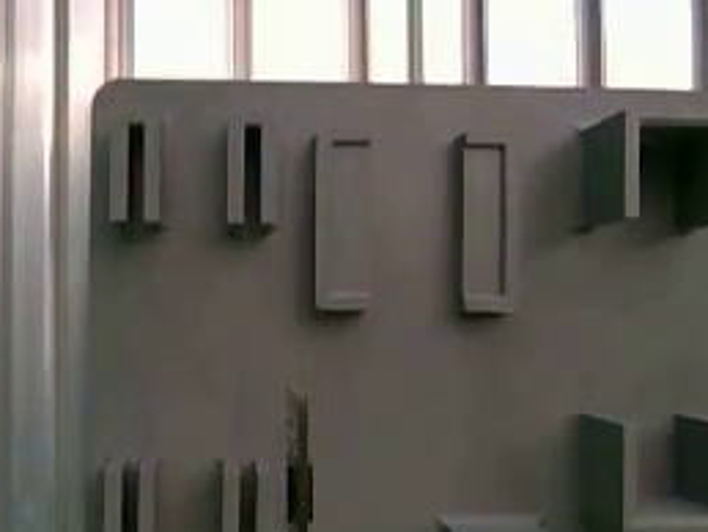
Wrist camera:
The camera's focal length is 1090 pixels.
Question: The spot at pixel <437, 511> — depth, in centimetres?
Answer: Approximately 35.5 centimetres

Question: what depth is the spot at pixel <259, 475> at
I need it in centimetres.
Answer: Approximately 33.2 centimetres

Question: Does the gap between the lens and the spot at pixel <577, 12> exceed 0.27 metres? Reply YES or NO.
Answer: YES

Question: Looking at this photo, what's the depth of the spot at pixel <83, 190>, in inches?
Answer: Approximately 13.8 inches

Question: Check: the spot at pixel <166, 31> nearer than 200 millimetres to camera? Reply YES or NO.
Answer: NO

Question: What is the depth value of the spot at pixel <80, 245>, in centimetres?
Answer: Approximately 35.0 centimetres

